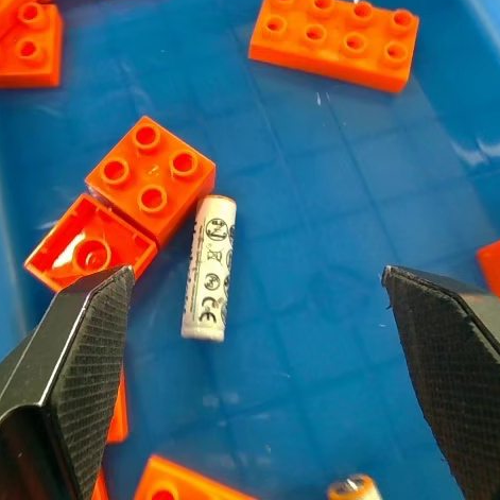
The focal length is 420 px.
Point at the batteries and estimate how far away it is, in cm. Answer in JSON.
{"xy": [211, 270], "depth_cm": 13.6}
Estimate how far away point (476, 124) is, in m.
0.16
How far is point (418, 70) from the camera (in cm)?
17.1
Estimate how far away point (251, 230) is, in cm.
15.2
